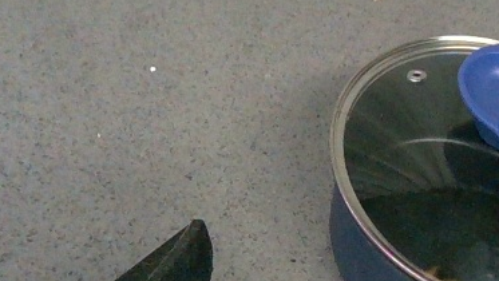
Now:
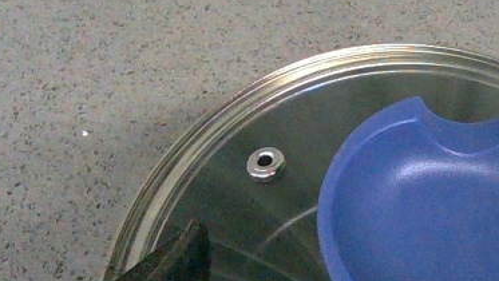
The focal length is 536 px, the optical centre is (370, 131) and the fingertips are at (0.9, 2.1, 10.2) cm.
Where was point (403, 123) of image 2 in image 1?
[495, 53]
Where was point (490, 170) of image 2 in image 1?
out of view
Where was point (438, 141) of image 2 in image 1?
out of view
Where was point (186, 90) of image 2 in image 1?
[333, 61]
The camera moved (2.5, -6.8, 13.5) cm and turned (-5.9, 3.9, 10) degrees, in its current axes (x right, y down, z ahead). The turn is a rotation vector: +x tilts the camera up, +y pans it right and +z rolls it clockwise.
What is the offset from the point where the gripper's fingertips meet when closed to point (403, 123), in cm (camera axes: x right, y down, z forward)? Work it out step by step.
Match in image 1: (495, 53)
Lens distortion: small
Without the rotation = (495, 53) rotated by (5.9, -3.9, -10) degrees = (439, -21)
Parallax in y = -21 − 123 = -144 px
Pixels from centre = -21 − 131 = -152 px
Depth = (focal length × move down − pixels from centre × move ahead) / parallax = (536 × (-6.8) − (-152) × 13.5) / (-144) = (-3644.8 − (-2052)) / (-144) = -1592.8 / (-144) = 11.1 cm
Right of the camera = (x − centre x) × depth / focal length = (403 − 370) × 11.1 / 536 = 0.7 cm
Down from the camera = (y − centre y) × depth / focal length = (123 − 131) × 11.1 / 536 = -0.2 cm
Offset = (right, down, depth) − fingertips = (0.7, -0.2, 11.1) − (0.9, 2.1, 10.2) = (-0.2, -2.3, 0.9) cm
Between the fingers? no
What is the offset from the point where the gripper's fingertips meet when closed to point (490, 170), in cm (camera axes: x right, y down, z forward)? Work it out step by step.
Match in image 1: out of view, so can't triangulate
Estimated depth ≈ 11.3 cm
Right of the camera = (x − centre x) × depth / focal length = (490 − 370) × 11.3 / 536 = 2.5 cm
Down from the camera = (y − centre y) × depth / focal length = (170 − 131) × 11.3 / 536 = 0.8 cm
Offset = (right, down, depth) − fingertips = (2.5, 0.8, 11.3) − (0.9, 2.1, 10.2) = (1.6, -1.3, 1.1) cm
Between the fingers? no
